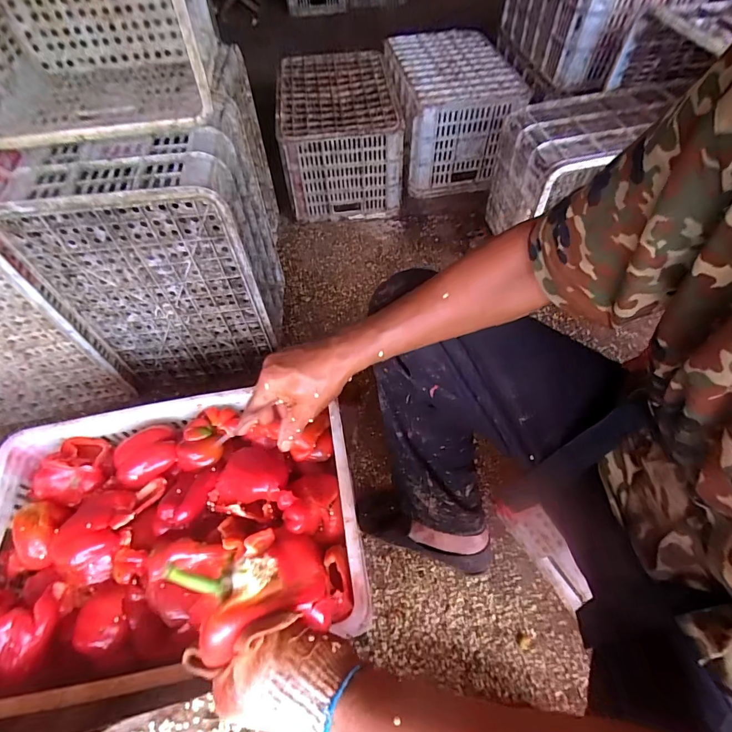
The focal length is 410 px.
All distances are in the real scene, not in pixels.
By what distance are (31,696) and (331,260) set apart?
1.059 m

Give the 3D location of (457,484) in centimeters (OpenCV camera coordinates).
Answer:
(14.6, 18.9, 65.4)

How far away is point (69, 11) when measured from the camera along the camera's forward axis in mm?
672

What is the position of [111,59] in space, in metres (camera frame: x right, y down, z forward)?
(-0.453, -0.546, 0.730)

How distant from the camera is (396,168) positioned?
119.1 cm

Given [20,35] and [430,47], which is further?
[430,47]

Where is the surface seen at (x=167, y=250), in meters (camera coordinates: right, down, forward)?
(-0.318, -0.185, 0.656)

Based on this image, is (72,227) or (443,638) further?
(443,638)

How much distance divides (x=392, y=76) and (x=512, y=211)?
627mm

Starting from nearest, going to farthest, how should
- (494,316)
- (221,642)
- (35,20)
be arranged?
(221,642), (494,316), (35,20)

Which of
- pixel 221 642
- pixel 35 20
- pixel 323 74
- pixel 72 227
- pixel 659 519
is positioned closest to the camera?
pixel 221 642

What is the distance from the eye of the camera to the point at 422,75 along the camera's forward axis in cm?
128.7

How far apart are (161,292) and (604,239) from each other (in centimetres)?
69.1

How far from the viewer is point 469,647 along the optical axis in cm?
70.0

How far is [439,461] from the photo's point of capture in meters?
0.629

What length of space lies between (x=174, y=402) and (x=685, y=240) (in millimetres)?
650

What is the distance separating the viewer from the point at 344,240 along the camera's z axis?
126.5 centimetres

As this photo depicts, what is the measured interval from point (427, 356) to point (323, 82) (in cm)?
116.7

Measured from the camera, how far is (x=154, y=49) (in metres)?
0.725

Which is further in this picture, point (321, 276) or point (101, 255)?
point (321, 276)

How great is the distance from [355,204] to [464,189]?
39.1cm

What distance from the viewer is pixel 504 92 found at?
1.224m

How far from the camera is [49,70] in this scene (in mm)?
731
